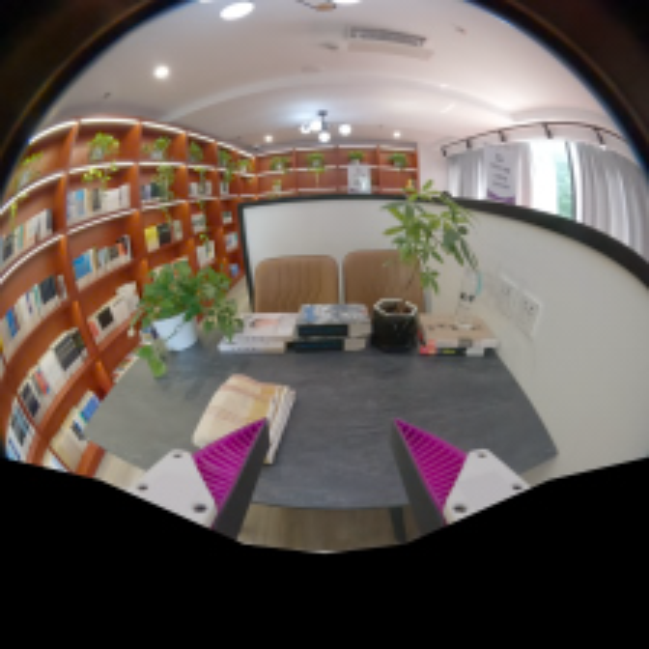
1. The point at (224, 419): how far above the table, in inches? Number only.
1.3
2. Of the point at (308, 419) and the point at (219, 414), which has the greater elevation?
point at (219, 414)
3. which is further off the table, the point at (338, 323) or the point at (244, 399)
point at (338, 323)
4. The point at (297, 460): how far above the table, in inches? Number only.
0.0
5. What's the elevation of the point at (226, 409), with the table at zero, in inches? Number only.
1.6
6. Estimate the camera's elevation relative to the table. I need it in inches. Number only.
16.3
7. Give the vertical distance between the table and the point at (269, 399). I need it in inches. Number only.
1.3
